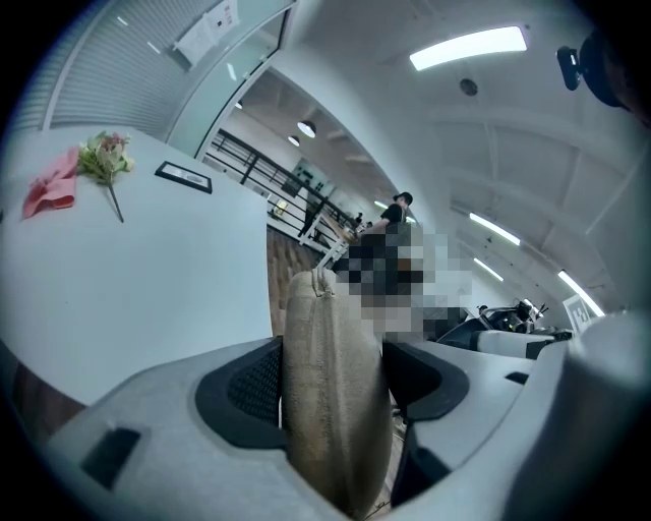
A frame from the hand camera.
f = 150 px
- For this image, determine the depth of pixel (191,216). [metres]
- 0.287 metres.
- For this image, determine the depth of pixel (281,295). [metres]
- 1.431 metres.
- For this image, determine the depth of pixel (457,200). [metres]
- 3.640 metres.
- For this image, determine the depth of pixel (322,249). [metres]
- 3.274 metres.
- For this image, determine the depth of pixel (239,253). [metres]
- 0.319 metres.
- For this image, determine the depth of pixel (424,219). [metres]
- 3.839 metres.
